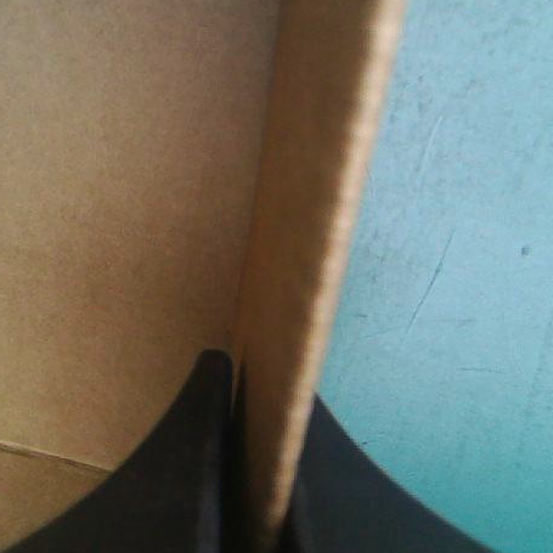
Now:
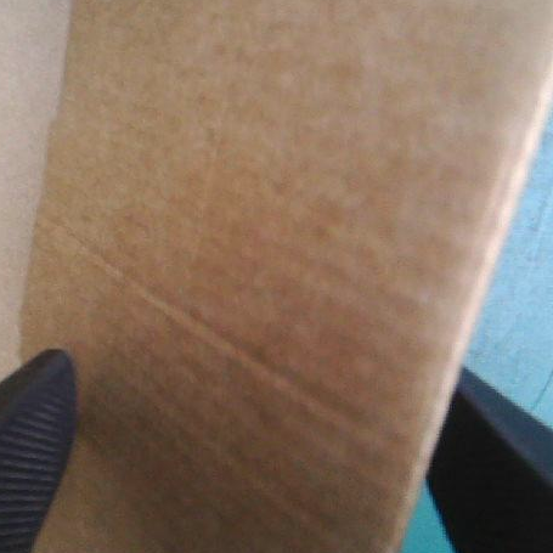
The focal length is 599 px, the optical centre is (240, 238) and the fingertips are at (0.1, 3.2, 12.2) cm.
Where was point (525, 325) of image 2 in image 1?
[415, 237]
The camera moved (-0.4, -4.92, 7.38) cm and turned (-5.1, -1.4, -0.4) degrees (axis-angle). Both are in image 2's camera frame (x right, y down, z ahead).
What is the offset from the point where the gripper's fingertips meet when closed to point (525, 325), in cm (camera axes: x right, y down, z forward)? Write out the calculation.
Same point in image 1: (415, 237)
Lens distortion: small
Without the rotation = (415, 237) rotated by (5.1, 1.4, 0.4) degrees = (432, 185)
Disparity in y = 185 - 325 = -140 px
Pixels from centre = 185 - 238 = -53 px
Depth = (focal length × move down - pixels from centre × move ahead) / disparity = (599 × (-4.92) - (-53) × 7.38) / (-140) = (-2947.08 - (-391.14)) / (-140) = -2555.94 / (-140) = 18.3 cm
Right of the camera = (x - centre x) × depth / focal length = (525 - 240) × 18.3 / 599 = 8.7 cm
Down from the camera = (y - centre y) × depth / focal length = (325 - 238) × 18.3 / 599 = 2.7 cm
From the fingertips = (right, down, depth) - fingertips = (8.7, 2.7, 18.3) - (0.1, 3.2, 12.2) = (8.6, -0.5, 6.1) cm
Would closing now pinch that exact spot? no
